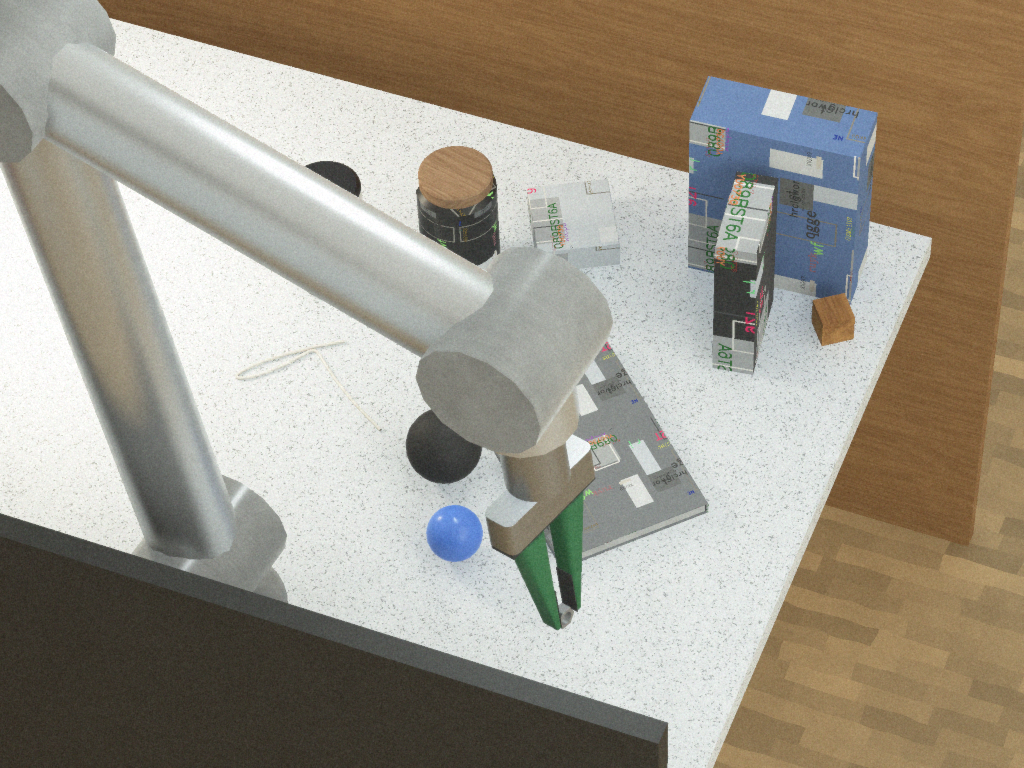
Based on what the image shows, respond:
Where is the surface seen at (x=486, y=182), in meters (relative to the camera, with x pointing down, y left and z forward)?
(-0.178, 0.023, 2.943)

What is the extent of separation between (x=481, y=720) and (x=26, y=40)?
620 mm

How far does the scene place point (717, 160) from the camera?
292.4cm

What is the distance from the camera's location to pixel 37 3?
7.595 ft

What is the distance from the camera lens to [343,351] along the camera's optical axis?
2999mm

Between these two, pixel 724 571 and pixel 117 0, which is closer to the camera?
pixel 724 571

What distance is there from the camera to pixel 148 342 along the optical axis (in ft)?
8.252

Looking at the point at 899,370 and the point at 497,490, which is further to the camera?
the point at 899,370

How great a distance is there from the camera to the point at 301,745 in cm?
264.8

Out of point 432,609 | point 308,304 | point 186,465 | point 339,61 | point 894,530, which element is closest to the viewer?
point 186,465

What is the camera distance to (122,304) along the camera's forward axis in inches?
97.52

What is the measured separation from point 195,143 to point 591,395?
727 millimetres

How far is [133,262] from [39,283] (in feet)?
2.008

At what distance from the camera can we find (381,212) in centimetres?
230.8

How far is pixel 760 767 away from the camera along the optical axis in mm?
3693

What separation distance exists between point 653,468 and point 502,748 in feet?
1.409

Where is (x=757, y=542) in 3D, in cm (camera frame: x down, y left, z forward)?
(13.6, -21.0, 284.9)
